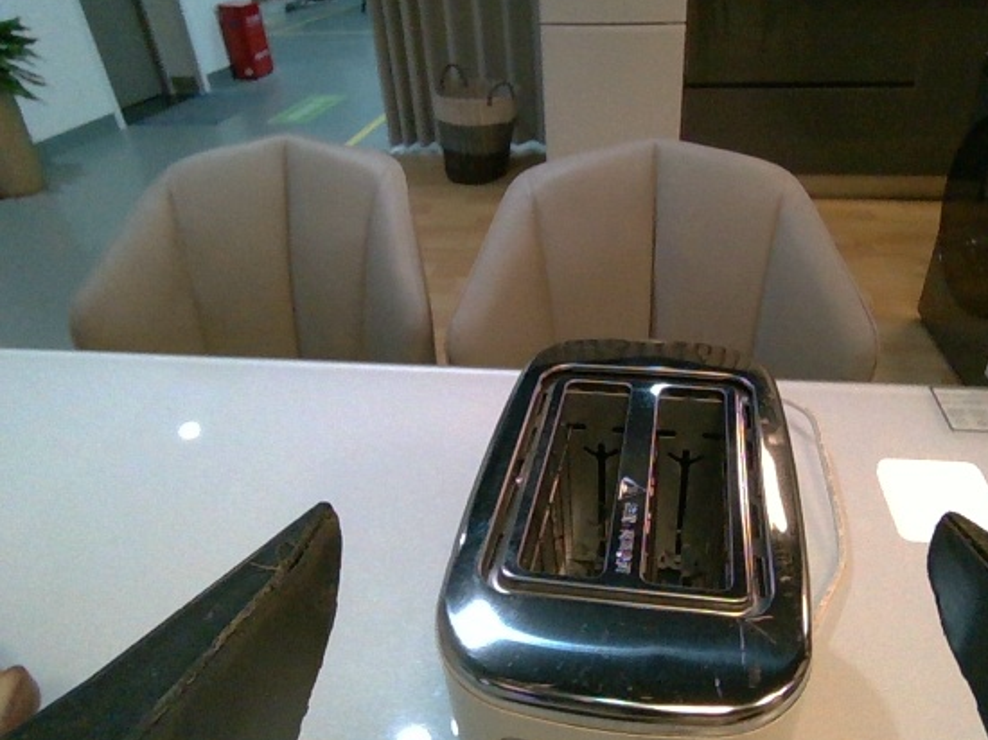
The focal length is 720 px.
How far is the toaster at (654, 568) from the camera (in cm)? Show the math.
Actual size ≈ 15.1 cm
Edges: (448, 568), (805, 568)
Apparent size = 805 - 448 = 357 px
Distance from the camera = focal length × actual size / apparent size = 720 × 15.1 / 357 = 30.5 cm
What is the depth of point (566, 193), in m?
0.875
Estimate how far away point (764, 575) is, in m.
0.296
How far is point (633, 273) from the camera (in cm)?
92.0
